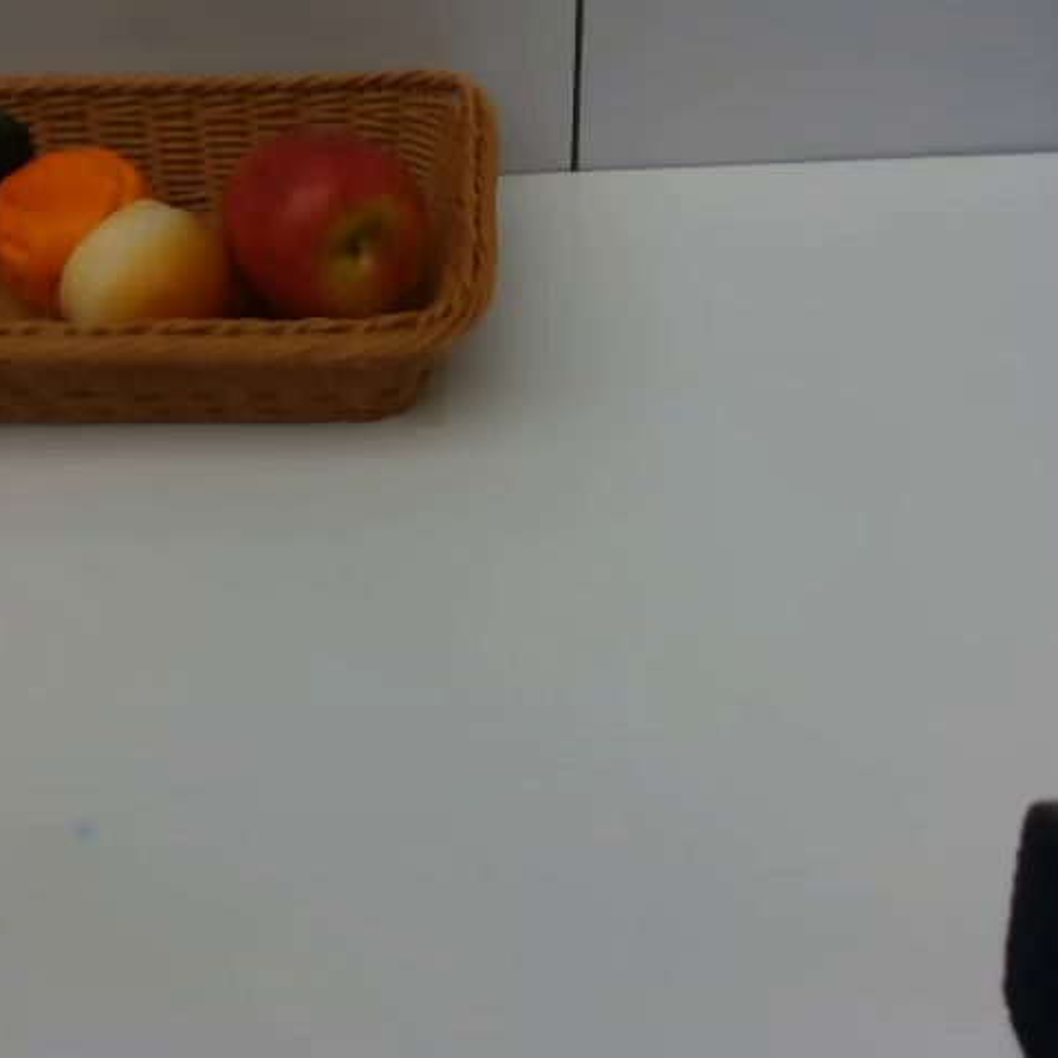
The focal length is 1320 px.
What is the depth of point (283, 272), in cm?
53.0
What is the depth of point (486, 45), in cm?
63.1
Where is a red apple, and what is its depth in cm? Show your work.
Pixel: (327, 210)
Opposite edges: (225, 223), (428, 223)
Span in pixels = 428 − 225 = 203 px
True span ≈ 8.3 cm
Depth = focal length × true span ÷ span in pixels = 1320 × 8.3 ÷ 203 = 54.0 cm
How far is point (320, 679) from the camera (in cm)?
47.0
